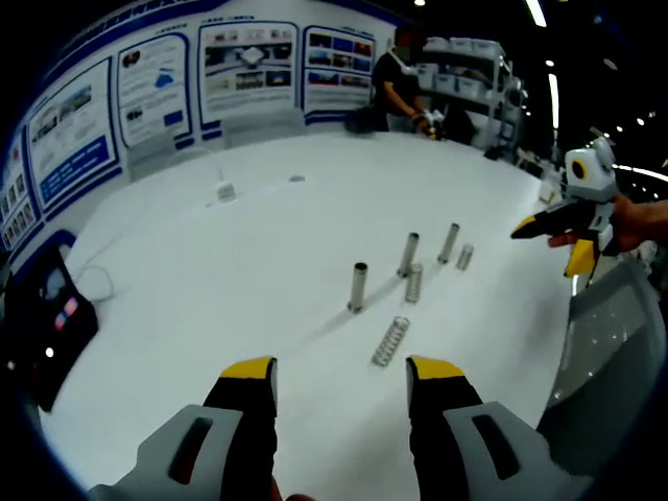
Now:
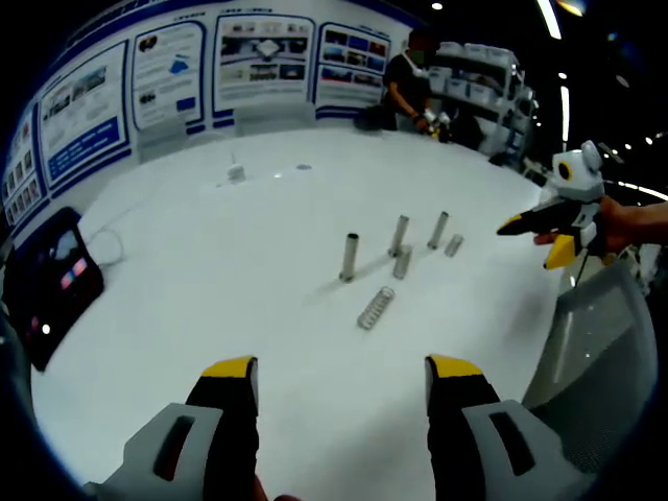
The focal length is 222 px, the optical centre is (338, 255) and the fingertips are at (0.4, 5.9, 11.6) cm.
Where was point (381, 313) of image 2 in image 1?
[397, 346]
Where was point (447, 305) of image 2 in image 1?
[464, 327]
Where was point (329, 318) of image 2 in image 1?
[340, 357]
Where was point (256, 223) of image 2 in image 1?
[250, 249]
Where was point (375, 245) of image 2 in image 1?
[382, 267]
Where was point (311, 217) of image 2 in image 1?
[310, 237]
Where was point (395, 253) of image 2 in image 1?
[405, 273]
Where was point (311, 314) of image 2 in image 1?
[320, 354]
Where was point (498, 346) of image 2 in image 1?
[515, 364]
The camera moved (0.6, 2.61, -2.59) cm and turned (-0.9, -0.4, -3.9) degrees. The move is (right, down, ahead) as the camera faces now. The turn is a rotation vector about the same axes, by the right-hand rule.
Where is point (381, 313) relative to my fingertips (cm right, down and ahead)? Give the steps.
In image 1: (397, 346)
Lens distortion: too large to triangulate
Depth: about 21.4 cm
Right of the camera: about 4.3 cm
Down from the camera: about 5.8 cm
Offset = (right, down, depth) - fingertips = (4.3, 5.8, 21.4) - (0.4, 5.9, 11.6) = (3.9, -0.1, 9.8) cm
If I closed now, would that point be between the fingertips? no
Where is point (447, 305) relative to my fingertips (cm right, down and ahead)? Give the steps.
In image 1: (464, 327)
Lens distortion: too large to triangulate
Depth: about 22.9 cm
Right of the camera: about 12.6 cm
Down from the camera: about 5.7 cm
Offset = (right, down, depth) - fingertips = (12.6, 5.7, 22.9) - (0.4, 5.9, 11.6) = (12.2, -0.2, 11.3) cm
If I closed now, would that point be between the fingertips? no
